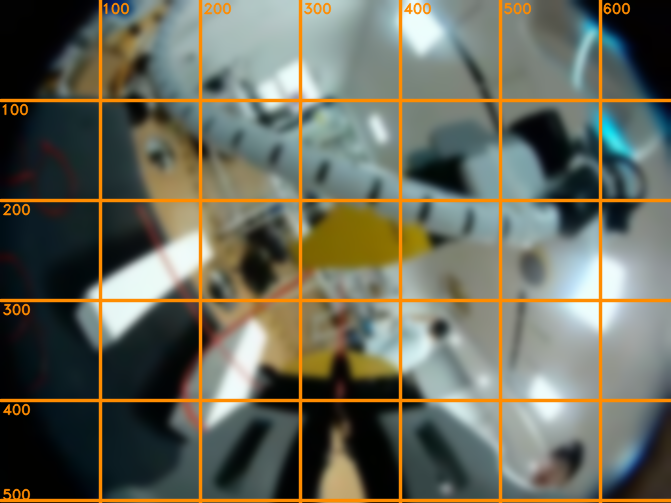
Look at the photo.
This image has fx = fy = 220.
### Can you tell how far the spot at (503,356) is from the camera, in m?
The distance from the camera to the spot at (503,356) is 2.49 meters.

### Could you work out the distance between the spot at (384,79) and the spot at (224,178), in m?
The vector from the spot at (384,79) to the spot at (224,178) has a length of 2.79 meters.

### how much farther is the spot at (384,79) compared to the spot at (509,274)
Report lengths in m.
Compared with the spot at (509,274), the spot at (384,79) is farther from the lens by 0.62 meters.

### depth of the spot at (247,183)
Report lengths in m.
The range from the camera to the spot at (247,183) is 3.17 meters.

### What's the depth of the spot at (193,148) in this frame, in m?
The camera is separated from the spot at (193,148) by 1.80 meters.

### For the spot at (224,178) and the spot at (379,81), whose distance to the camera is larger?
Given the spot at (224,178) and the spot at (379,81), the farther one from the lens is the spot at (379,81).

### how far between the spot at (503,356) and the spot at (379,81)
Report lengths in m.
The distance separating the spot at (503,356) and the spot at (379,81) is roughly 4.87 meters.

